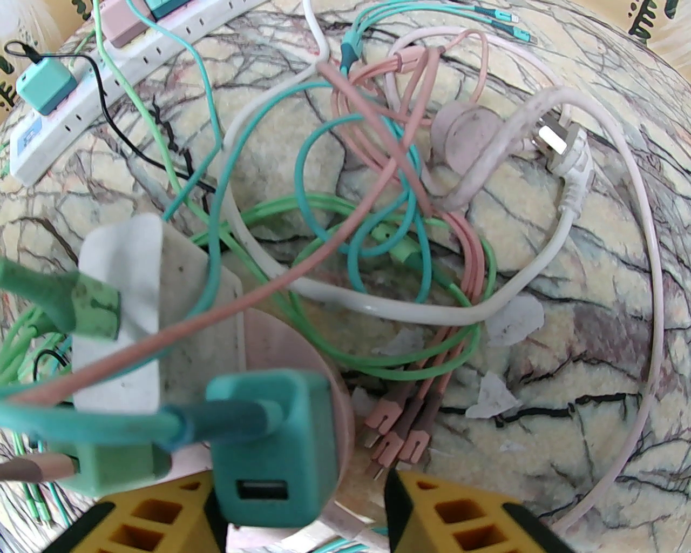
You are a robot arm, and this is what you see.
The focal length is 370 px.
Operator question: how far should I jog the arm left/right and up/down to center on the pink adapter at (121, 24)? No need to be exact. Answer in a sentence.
Aiming the tool tip at the pink adapter at (121, 24) without moving forward requires 153 mm left and 175 mm up.
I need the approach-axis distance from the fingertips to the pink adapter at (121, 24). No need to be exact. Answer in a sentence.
The pink adapter at (121, 24) lies ahead of the gripper tips, along the gripper axis, by 211 mm.
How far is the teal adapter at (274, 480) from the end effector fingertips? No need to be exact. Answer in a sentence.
The teal adapter at (274, 480) is located 21 mm from the end effector's fingertips.
